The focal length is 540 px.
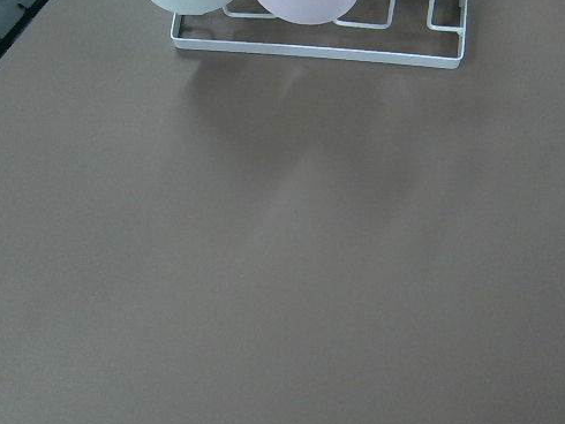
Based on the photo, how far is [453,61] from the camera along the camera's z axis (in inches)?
15.90

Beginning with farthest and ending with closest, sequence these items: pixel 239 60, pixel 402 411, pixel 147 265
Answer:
1. pixel 239 60
2. pixel 147 265
3. pixel 402 411

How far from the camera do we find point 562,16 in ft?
1.363

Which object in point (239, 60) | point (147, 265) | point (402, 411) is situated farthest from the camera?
point (239, 60)

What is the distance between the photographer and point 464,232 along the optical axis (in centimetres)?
38.5

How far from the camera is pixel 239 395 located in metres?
0.371

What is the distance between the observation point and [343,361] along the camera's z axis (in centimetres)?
37.2

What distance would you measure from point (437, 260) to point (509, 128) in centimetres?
11.4

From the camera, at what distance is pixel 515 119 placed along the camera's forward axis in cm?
40.0

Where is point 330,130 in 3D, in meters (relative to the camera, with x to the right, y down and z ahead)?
(0.037, -0.062, 0.409)

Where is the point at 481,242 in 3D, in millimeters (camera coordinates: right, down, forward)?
(140, 21, 383)

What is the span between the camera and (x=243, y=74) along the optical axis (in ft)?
1.392

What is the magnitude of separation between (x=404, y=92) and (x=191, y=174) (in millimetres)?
175

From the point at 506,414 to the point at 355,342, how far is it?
10.6 centimetres

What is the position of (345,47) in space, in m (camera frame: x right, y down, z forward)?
(0.050, -0.130, 0.421)

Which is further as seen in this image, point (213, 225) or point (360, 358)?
point (213, 225)

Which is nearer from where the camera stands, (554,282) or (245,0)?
(554,282)

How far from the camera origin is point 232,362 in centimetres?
37.7

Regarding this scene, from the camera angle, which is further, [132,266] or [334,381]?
[132,266]

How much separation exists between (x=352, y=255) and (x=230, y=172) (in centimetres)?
11.1

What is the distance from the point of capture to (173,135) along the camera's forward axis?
41.7cm

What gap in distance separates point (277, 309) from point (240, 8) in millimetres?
243

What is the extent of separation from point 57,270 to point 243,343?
0.151 metres
